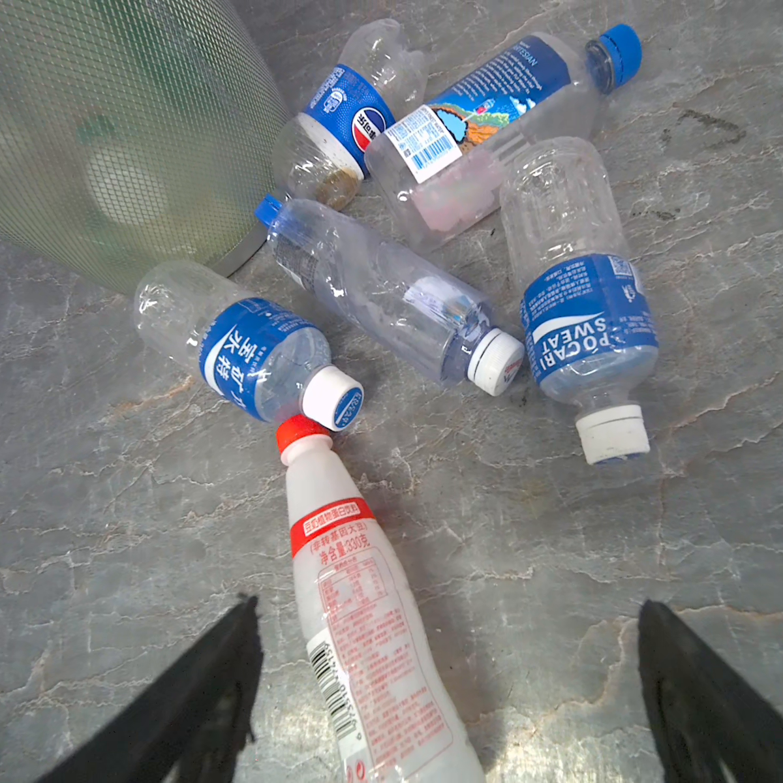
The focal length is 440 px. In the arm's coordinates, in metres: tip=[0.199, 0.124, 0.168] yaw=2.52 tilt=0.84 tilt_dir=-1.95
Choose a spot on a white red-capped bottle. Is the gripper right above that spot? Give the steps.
White red-capped bottle: at (357, 611)
Where the gripper would land: (518, 576)
Error right in the image ≈ -0.068 m
Error up in the image ≈ -0.011 m
Image right, in the arm's axes = (cos(yaw), sin(yaw)) = (cos(2.52), sin(2.52)) = (-0.813, 0.582)
Image up, in the arm's axes = (-sin(yaw), cos(yaw)) = (-0.582, -0.813)
Move = error right × image right + error up × image up = -0.068 × (-0.813, 0.582) + (-0.011) × (-0.582, -0.813) = (0.062, -0.031) m
Goal = tip + move = (0.199, 0.124) + (0.062, -0.031) = (0.261, 0.093) m
Length of the move = √(0.062² + (-0.031)²) = 0.069 m
Lined up (within 0.02 m)? 0.069 ≥ 0.02, so no
